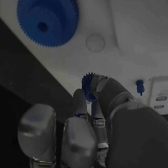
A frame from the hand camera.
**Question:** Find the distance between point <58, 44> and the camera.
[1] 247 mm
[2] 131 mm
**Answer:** 2

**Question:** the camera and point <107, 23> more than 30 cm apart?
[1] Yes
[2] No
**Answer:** 2

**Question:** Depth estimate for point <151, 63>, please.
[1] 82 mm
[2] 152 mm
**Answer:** 2

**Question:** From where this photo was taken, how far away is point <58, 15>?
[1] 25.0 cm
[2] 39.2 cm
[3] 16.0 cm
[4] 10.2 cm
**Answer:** 4

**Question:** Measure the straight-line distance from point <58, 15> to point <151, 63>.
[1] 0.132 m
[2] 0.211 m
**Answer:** 1

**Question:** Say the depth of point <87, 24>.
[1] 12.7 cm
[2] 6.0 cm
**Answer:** 1

